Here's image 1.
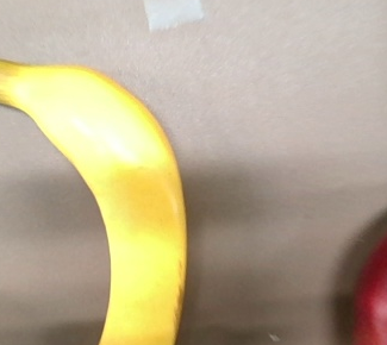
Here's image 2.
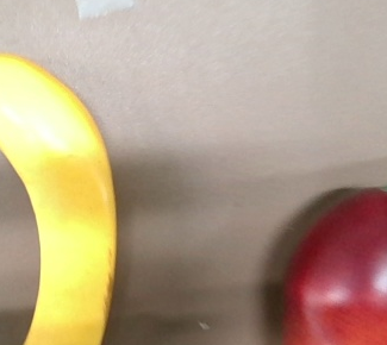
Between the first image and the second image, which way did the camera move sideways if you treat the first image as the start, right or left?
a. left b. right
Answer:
b.
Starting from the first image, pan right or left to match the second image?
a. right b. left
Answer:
a.
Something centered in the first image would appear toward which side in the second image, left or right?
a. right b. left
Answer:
b.
